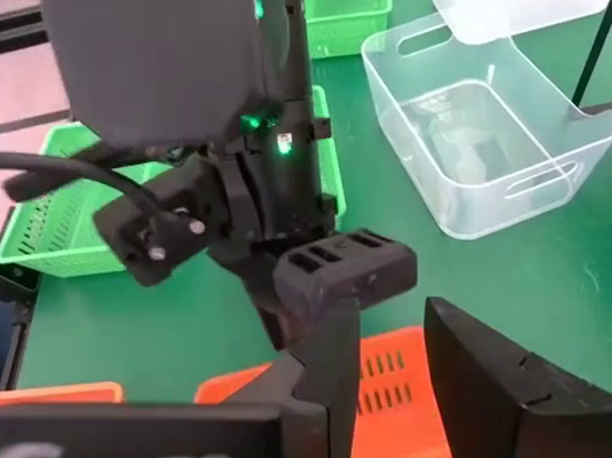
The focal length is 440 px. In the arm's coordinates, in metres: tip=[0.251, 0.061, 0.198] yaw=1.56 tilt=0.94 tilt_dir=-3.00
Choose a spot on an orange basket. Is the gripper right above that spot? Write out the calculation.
Orange basket: at (398, 433)
Where the gripper would land: (426, 432)
Offset right in the image ≈ -0.018 m
Offset up in the image ≈ 0.000 m
Image right, in the arm's axes = (cos(yaw), sin(yaw)) = (cos(1.56), sin(1.56)) = (0.011, 1.000)
Image up, in the arm's axes = (-sin(yaw), cos(yaw)) = (-1.000, 0.011)
Move = offset right * image right + offset up * image up = -0.018 * (0.011, 1.000) + 0.000 * (-1.000, 0.011) = (0.000, -0.018) m
New position = tip + move = (0.251, 0.061) + (0.000, -0.018) = (0.251, 0.043) m
Distance to move = sqrt(0.000^2 + (-0.018)^2) = 0.018 m
Lined up (within 0.02 m)? 0.018 < 0.02, so yes
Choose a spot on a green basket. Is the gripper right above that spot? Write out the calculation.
Green basket: at (31, 243)
Where the gripper would land: (426, 432)
Offset right in the image ≈ -0.310 m
Offset up in the image ≈ 0.145 m
Image right, in the arm's axes = (cos(yaw), sin(yaw)) = (cos(1.56), sin(1.56)) = (0.011, 1.000)
Image up, in the arm's axes = (-sin(yaw), cos(yaw)) = (-1.000, 0.011)
Move = offset right * image right + offset up * image up = -0.310 * (0.011, 1.000) + 0.145 * (-1.000, 0.011) = (-0.148, -0.308) m
New position = tip + move = (0.251, 0.061) + (-0.148, -0.308) = (0.103, -0.247) m
Distance to move = sqrt((-0.148)^2 + (-0.308)^2) = 0.342 m
Lined up (within 0.02 m)? 0.342 >= 0.02, so no
